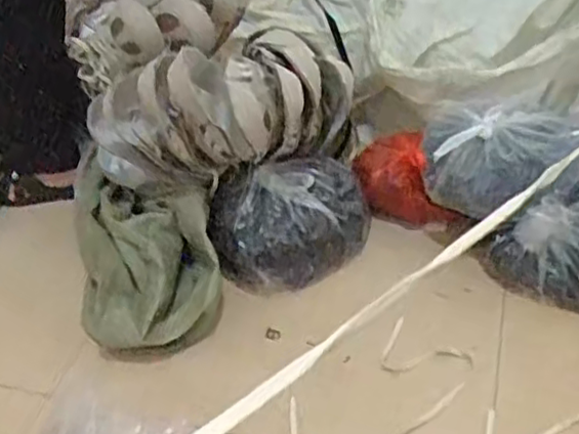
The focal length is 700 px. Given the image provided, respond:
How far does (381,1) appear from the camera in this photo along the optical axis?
50.82 inches

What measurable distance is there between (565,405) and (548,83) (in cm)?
53.5

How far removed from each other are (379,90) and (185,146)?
1.232ft

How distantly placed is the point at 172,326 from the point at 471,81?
0.632 m

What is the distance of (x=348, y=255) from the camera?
1107 mm

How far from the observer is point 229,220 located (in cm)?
111.4

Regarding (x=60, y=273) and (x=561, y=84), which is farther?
(x=60, y=273)

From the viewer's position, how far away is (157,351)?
1.070 meters

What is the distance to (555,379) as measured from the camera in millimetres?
1044

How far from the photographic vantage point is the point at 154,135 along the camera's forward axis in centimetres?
115.7

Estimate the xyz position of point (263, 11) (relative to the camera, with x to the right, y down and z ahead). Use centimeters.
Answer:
(-5.3, -42.3, 144.2)

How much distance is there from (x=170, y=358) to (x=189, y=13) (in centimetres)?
58.1

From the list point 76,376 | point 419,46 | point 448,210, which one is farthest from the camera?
point 419,46

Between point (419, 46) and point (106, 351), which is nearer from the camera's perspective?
point (106, 351)

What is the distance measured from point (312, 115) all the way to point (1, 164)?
68.1cm

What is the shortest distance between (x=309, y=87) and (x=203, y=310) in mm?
390

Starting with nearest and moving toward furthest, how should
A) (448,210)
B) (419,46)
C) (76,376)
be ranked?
1. (76,376)
2. (448,210)
3. (419,46)

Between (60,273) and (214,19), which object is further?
(60,273)

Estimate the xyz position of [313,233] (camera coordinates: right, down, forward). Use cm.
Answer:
(3.7, 2.6, 109.3)

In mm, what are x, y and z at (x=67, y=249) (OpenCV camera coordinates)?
(-436, 63, 1374)

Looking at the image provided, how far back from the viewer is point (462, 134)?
1053 millimetres

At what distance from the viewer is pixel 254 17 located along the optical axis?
143.2cm

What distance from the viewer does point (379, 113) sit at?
134.6cm
